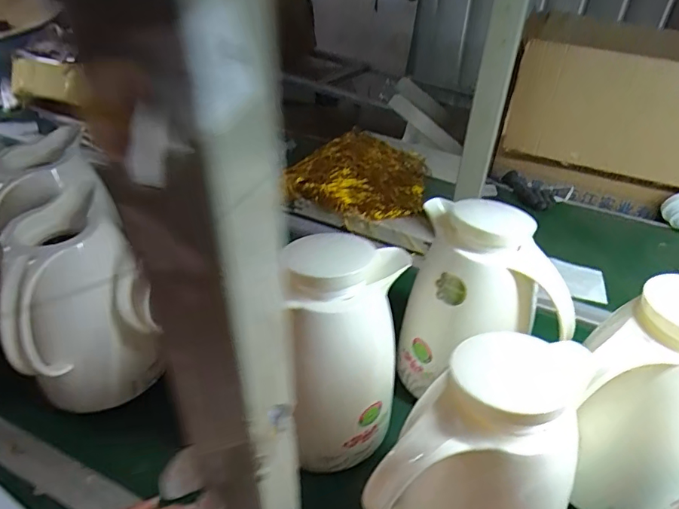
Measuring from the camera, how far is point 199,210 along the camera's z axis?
4.90 inches

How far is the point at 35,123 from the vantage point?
1207 millimetres

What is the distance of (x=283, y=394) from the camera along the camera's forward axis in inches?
19.74

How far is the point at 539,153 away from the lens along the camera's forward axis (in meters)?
1.024

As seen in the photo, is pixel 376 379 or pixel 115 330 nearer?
pixel 376 379

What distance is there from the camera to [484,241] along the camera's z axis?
493mm

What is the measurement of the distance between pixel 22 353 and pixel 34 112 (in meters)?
0.906

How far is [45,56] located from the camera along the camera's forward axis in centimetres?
108.4

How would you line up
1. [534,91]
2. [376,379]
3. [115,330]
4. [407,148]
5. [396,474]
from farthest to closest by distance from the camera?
[407,148] → [534,91] → [115,330] → [376,379] → [396,474]

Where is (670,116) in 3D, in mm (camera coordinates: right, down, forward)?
(661, -276, 942)

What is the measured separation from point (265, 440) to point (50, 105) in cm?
120.6

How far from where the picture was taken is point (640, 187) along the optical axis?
39.54 inches

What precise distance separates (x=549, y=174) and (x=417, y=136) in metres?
0.351

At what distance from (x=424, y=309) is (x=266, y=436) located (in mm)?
389

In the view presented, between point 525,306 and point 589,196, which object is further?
point 589,196

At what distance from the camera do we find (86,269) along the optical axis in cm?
50.5

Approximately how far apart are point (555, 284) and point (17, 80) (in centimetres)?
130.1

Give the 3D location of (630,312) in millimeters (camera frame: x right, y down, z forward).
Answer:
(275, 55, 448)

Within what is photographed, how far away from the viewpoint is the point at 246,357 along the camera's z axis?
0.562 ft

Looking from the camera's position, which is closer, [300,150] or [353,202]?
[353,202]

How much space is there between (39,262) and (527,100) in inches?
36.03

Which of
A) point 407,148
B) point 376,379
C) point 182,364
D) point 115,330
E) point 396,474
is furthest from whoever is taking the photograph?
point 407,148

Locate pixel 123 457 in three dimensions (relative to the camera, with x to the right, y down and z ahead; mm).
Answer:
(-293, 276, 664)
